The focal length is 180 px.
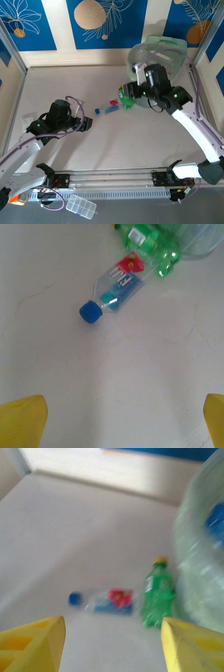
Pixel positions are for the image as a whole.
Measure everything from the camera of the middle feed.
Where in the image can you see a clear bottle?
(114, 294)

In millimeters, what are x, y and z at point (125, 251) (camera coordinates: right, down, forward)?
(27, -175, 379)

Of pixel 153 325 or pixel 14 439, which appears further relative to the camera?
pixel 153 325

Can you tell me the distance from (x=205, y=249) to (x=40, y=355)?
0.39 m

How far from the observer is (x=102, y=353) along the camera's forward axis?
295mm

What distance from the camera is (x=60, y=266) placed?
13.54 inches

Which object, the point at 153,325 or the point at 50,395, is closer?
the point at 50,395

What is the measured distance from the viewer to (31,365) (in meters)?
0.28

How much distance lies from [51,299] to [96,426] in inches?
8.42

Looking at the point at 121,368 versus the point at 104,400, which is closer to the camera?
the point at 104,400

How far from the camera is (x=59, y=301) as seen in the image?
0.32m

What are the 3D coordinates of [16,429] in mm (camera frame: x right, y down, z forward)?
(-37, 36, 73)

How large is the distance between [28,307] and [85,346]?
0.378 ft

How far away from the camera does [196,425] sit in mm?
274

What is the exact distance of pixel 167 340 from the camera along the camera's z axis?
31.8 centimetres

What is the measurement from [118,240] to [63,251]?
0.390 feet

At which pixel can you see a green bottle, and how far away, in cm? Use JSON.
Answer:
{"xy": [152, 248], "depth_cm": 33.1}

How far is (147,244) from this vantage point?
0.33 meters

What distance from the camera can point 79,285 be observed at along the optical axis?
33.4 cm
